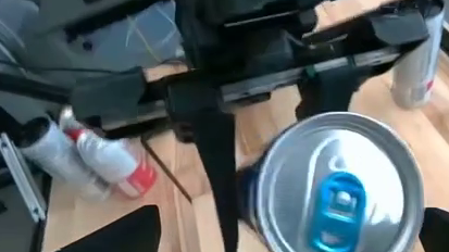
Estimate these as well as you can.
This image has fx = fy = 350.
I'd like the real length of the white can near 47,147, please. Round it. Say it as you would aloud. six inches
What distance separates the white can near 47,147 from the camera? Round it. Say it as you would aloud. nineteen inches
